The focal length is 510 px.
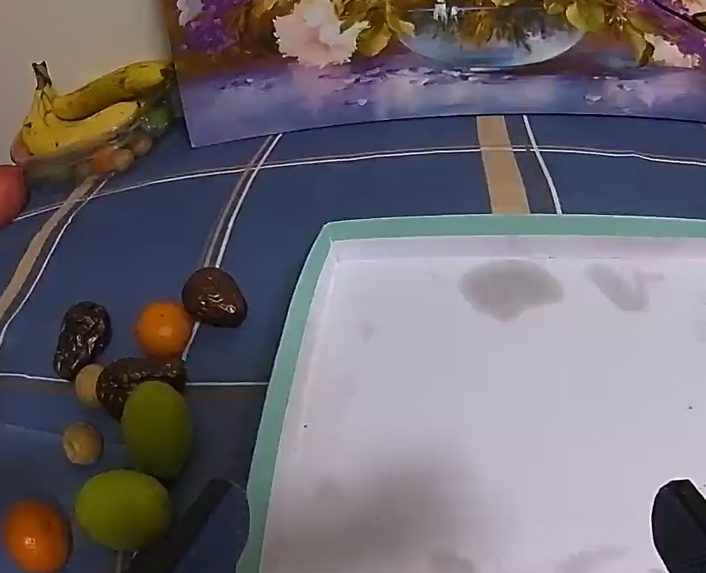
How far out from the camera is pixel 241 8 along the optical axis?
43.0 centimetres

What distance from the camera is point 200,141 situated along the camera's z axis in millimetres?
507

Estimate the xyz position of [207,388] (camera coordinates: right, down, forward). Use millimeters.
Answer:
(-85, 56, 280)

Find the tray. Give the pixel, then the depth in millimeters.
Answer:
[282, 402], 238 millimeters

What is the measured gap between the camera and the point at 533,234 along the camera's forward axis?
0.296 meters

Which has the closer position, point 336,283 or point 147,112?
point 336,283

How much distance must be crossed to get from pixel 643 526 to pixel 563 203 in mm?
227

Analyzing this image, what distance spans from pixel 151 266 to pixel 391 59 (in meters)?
0.274

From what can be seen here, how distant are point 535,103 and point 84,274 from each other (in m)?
0.425

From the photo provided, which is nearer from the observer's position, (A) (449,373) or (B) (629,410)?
(B) (629,410)

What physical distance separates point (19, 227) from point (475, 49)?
50.9 centimetres

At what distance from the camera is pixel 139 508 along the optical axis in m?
0.204

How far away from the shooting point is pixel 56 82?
1.781ft

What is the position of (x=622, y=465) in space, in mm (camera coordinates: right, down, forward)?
(121, 81, 198)

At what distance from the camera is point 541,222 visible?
11.46 inches

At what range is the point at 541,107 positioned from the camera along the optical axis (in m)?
0.438

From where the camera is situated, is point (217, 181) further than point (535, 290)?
Yes

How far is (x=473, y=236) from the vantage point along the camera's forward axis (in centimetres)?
30.6
